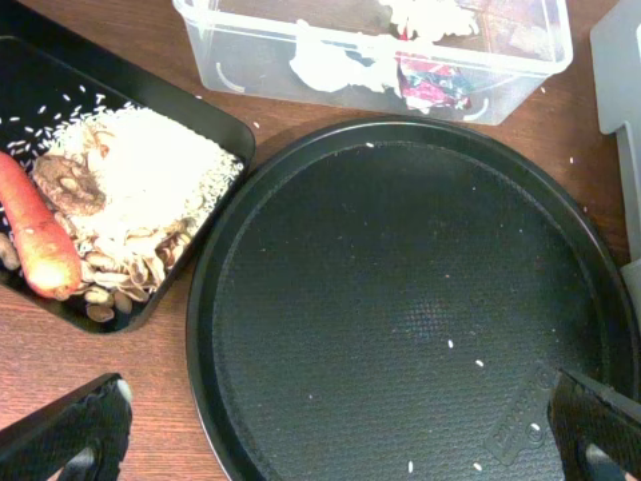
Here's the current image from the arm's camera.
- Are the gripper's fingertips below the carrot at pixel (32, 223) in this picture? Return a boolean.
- True.
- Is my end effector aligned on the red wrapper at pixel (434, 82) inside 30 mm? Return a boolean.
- False
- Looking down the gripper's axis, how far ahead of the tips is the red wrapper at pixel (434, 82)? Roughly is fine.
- 316 mm.
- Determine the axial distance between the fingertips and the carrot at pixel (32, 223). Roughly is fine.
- 195 mm.
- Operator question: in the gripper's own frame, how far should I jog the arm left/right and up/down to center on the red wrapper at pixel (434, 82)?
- Right 77 mm; up 32 mm.
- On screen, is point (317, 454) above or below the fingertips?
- Below.
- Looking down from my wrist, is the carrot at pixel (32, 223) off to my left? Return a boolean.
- True
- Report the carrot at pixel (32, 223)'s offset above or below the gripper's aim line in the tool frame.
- Down 45 mm.
